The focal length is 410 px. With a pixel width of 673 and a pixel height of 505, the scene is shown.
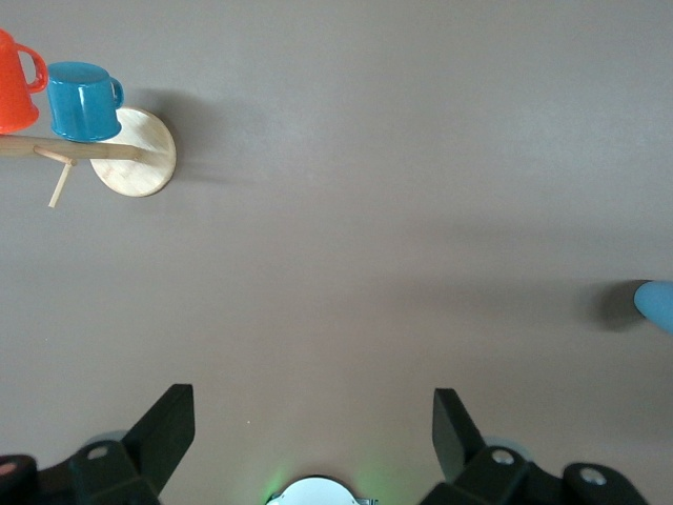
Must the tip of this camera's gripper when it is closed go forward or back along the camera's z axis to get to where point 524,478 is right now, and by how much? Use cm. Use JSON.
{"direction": "back", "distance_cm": 6.4}

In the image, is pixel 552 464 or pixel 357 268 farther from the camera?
pixel 552 464

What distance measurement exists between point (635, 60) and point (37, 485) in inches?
29.21

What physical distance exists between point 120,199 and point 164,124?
14.0 centimetres

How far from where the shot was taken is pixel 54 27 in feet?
1.922

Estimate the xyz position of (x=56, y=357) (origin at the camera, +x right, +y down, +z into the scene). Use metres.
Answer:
(-0.493, 0.174, 0.703)

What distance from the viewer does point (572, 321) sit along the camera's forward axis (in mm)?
645

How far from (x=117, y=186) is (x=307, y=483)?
586mm

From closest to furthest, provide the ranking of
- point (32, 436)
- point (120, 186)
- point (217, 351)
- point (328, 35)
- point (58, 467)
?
point (58, 467) → point (328, 35) → point (120, 186) → point (217, 351) → point (32, 436)

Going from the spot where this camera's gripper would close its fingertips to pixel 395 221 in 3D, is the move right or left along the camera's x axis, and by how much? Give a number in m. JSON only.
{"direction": "right", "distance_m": 0.096}

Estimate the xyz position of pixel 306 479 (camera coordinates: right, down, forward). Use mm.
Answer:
(-60, 398, 726)

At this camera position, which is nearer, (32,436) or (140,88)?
(140,88)

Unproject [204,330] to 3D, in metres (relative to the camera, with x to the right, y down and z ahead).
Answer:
(-0.226, 0.123, 0.678)

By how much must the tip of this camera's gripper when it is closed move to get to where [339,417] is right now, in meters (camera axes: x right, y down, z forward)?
(0.009, 0.214, 0.538)

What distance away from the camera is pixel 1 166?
0.634 m

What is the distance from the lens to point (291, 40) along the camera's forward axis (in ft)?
1.882

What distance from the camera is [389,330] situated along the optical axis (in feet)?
2.174

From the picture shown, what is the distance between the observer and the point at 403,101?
58.5cm

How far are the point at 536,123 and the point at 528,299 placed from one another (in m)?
0.265

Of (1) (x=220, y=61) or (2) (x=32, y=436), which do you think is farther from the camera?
(2) (x=32, y=436)

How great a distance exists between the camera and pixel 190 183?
0.625 metres

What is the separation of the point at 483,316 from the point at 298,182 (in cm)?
36.0

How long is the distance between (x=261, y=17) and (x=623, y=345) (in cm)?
74.6

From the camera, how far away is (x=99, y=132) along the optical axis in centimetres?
48.4

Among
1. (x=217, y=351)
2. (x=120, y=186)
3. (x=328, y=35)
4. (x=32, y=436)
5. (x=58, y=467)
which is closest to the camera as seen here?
(x=58, y=467)

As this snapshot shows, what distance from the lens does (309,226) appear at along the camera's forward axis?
63.1 centimetres

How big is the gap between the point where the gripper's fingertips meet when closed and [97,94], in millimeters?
471
